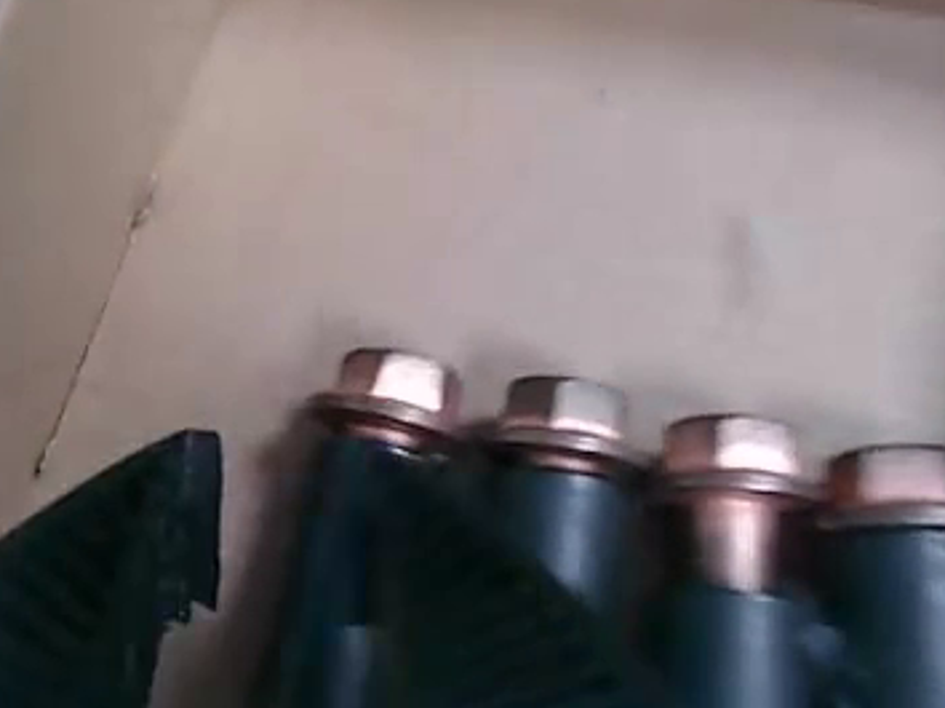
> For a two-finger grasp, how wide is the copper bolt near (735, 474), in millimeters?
about 14 millimeters
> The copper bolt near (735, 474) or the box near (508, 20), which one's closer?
the copper bolt
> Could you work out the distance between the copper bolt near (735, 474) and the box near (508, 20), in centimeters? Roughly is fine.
about 8 centimeters
